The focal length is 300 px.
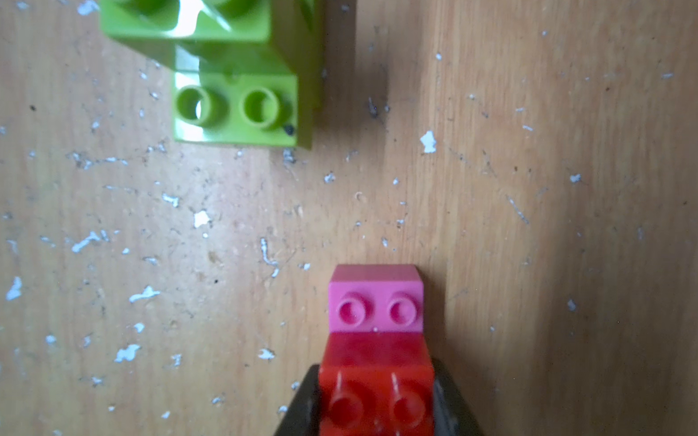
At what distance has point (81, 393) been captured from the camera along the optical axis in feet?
0.426

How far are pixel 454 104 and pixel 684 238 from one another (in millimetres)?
102

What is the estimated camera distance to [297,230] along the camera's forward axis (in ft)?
0.383

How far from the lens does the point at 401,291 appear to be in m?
0.095

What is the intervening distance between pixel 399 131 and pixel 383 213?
29 millimetres

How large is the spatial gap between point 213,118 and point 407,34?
7.4cm

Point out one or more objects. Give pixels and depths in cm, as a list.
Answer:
- pink studded plastic brick (375, 303): 9.5 cm
- red studded plastic brick (375, 411): 7.7 cm

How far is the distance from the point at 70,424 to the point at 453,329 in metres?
0.161

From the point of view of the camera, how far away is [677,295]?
11.3 cm

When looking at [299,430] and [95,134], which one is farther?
[95,134]

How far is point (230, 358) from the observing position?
0.125 meters

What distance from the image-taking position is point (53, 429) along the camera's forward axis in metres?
0.132

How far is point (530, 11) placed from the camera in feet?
0.336

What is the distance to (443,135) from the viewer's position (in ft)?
0.359

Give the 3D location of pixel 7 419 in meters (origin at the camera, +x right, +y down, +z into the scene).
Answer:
(-0.139, 0.076, 0.133)

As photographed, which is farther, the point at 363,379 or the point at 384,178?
the point at 384,178

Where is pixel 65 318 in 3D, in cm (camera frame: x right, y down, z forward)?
(-11.2, 3.7, 12.6)

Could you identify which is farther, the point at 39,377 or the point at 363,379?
the point at 39,377
